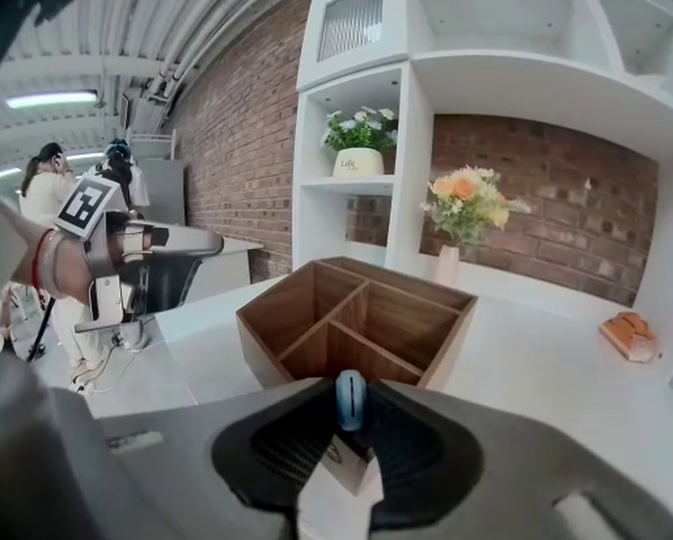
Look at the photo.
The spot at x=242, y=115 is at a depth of 42.3 inches.
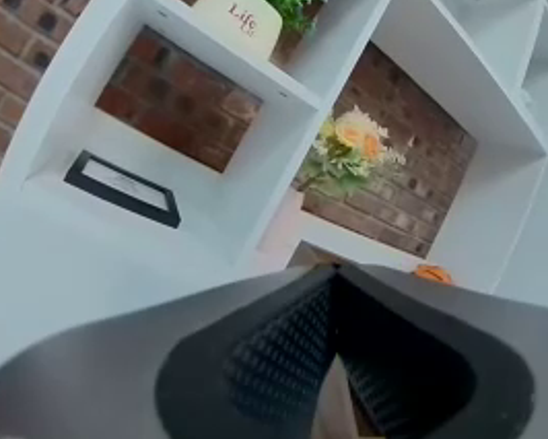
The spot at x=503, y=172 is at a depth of 30.4 inches.
